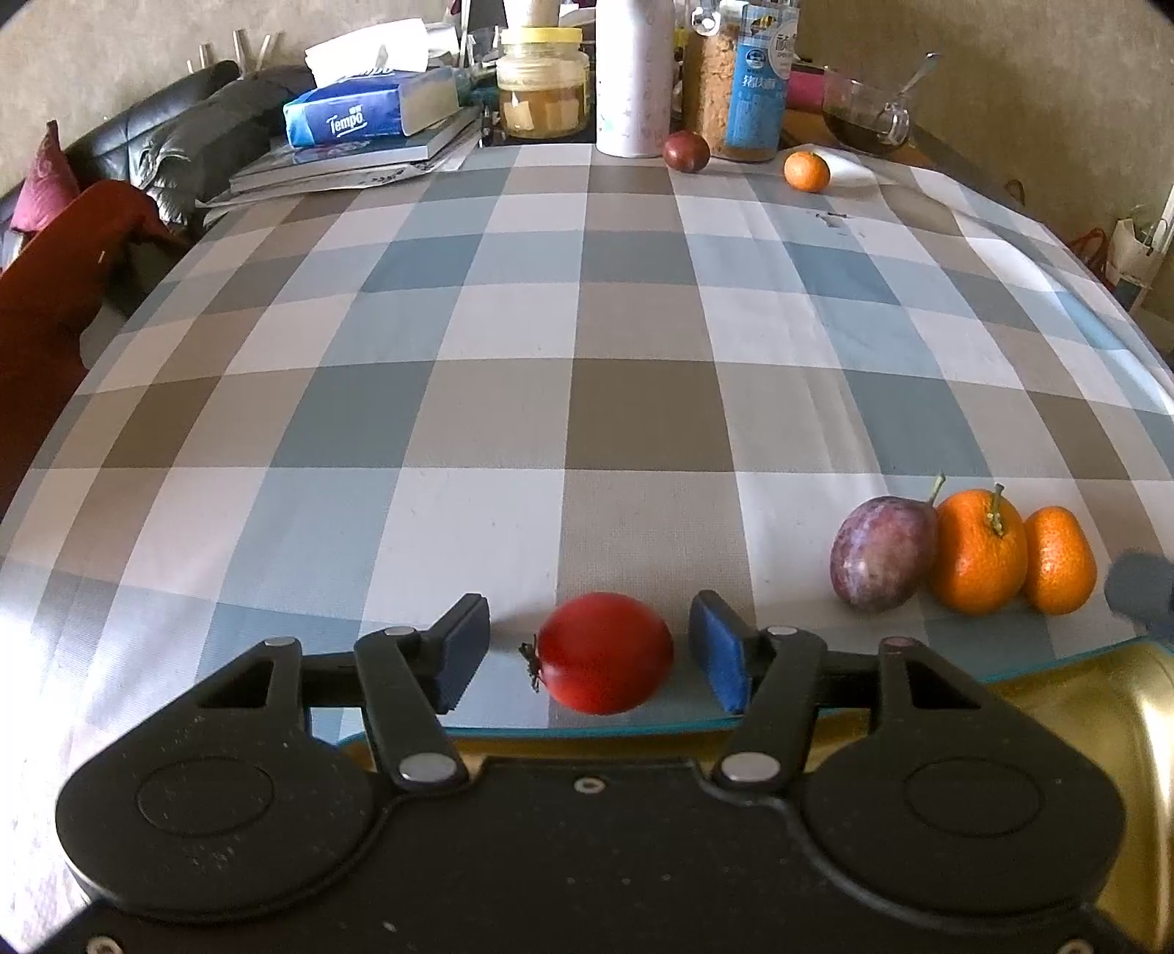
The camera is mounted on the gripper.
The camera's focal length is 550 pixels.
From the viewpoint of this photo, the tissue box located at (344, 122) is 40.6 cm away.
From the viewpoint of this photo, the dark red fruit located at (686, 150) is 35.9 cm away.
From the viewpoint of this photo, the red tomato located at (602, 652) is 12.9 cm away.
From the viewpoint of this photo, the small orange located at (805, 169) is 35.4 cm away.
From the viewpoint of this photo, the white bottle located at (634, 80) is 34.8 cm away.
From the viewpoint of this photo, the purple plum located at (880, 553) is 14.6 cm away.
